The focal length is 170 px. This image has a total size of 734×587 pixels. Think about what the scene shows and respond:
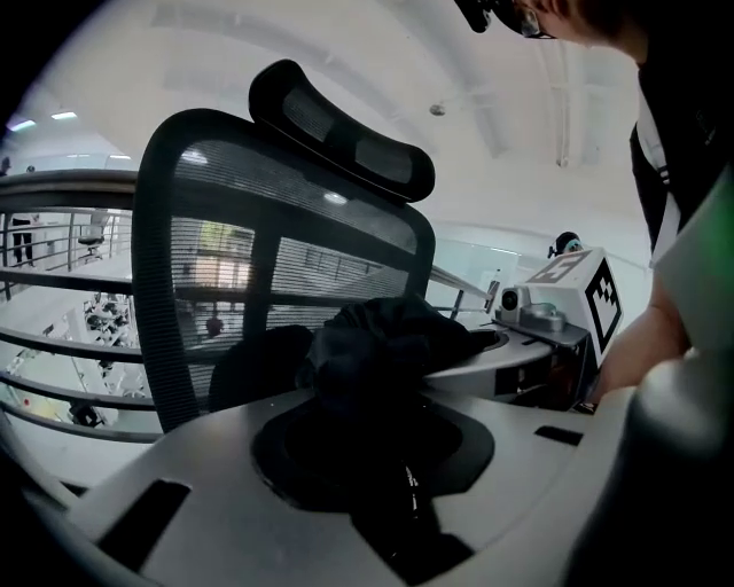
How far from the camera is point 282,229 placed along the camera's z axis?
0.705 ft

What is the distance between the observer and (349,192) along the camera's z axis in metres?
0.264

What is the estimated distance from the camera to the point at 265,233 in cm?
20.2

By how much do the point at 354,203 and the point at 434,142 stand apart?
12.712ft

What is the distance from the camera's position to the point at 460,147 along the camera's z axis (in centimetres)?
244.5

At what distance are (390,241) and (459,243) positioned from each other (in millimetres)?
4900

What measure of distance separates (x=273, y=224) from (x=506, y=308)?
290mm

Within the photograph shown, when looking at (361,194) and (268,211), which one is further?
(361,194)

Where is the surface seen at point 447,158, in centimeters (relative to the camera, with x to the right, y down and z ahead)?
(168.4, -280.9, 287.2)

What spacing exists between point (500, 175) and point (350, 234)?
3.702m

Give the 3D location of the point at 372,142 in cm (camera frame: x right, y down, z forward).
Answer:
(1.0, -29.8, 27.8)

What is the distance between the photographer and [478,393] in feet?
0.251

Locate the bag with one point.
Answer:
(380, 339)

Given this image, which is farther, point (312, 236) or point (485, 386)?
point (312, 236)

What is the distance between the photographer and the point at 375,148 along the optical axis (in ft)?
0.924

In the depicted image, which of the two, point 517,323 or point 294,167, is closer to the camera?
point 517,323

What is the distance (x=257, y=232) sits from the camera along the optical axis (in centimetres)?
19.5

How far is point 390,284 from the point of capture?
350mm
